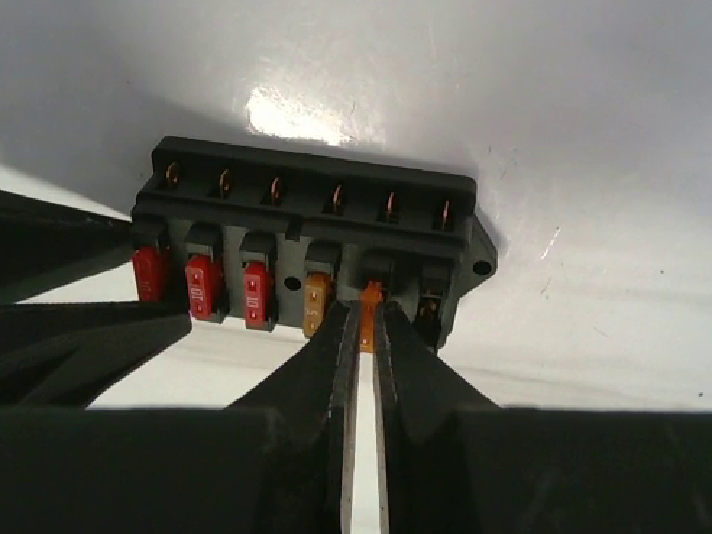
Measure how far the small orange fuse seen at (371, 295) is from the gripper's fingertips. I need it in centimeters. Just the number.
0.7
